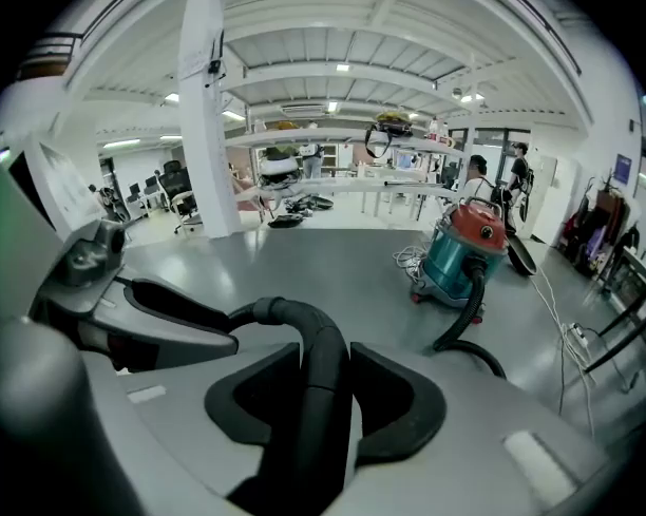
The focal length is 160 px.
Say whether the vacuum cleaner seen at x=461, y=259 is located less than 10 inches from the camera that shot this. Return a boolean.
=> false
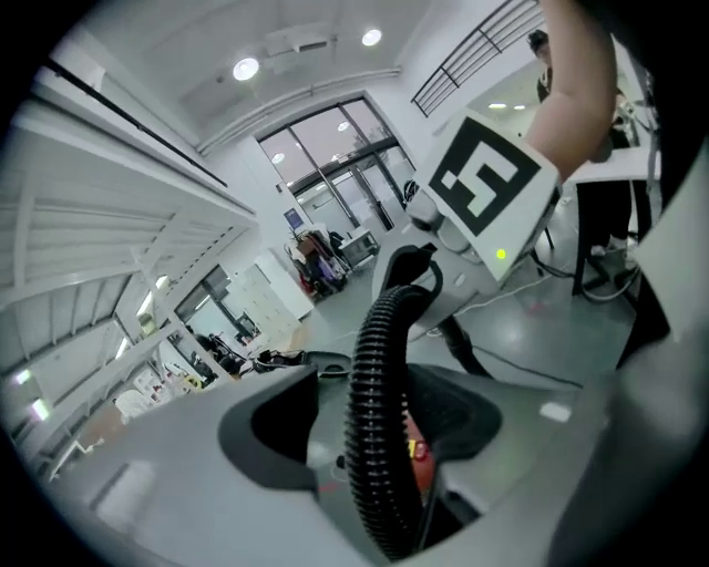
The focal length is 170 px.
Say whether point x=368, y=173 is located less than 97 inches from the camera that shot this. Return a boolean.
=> false
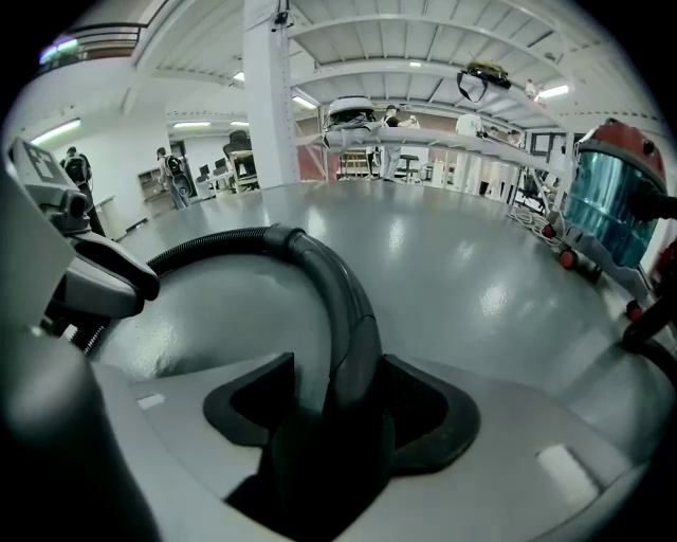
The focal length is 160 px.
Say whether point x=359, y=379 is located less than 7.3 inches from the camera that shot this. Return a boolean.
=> true
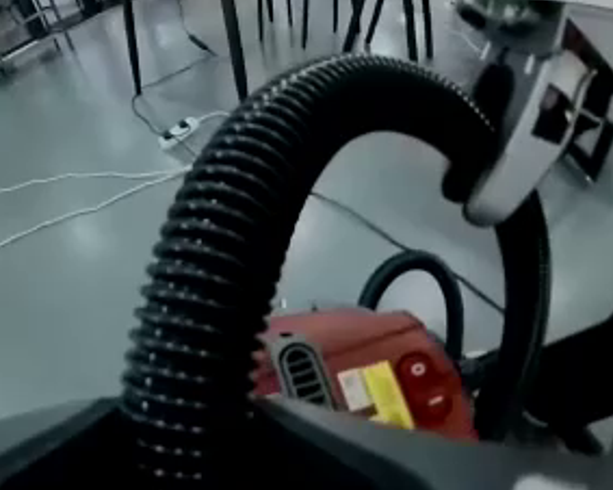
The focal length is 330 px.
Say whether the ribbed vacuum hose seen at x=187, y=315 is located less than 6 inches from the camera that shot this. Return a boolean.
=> true
